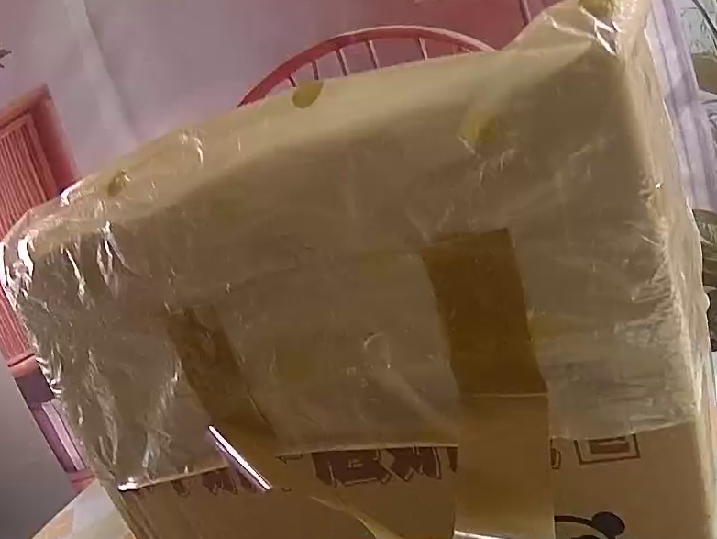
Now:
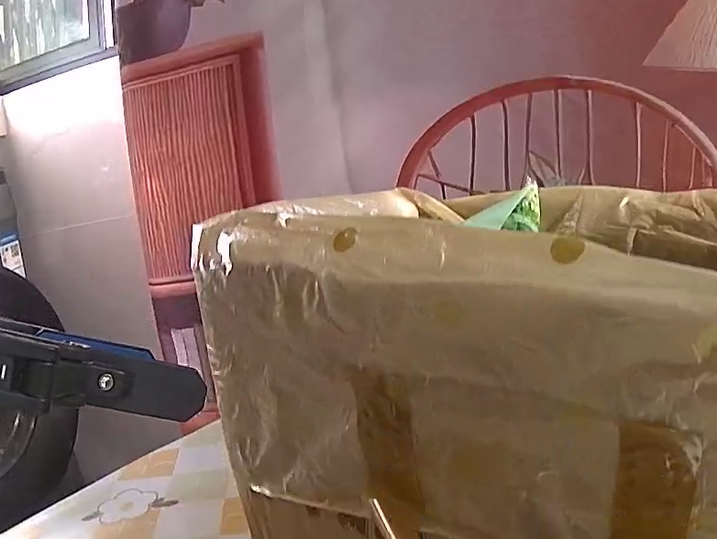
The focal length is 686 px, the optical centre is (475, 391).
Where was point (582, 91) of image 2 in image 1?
[364, 44]
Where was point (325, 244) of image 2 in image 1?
[101, 197]
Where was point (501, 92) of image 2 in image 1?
[284, 69]
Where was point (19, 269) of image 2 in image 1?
out of view
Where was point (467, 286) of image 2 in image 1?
[231, 173]
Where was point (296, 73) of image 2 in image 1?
[88, 113]
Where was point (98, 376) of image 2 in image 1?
moved
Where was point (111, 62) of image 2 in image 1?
out of view
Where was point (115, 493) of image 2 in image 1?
out of view
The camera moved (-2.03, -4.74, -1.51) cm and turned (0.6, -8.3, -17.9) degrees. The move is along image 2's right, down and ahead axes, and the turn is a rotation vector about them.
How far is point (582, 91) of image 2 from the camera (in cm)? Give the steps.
In image 1: (364, 44)
Lens distortion: too large to triangulate
Depth by eye ≈ 69.1 cm
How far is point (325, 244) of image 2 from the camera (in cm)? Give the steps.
In image 1: (101, 197)
Lens distortion: too large to triangulate
Depth by eye ≈ 25.2 cm
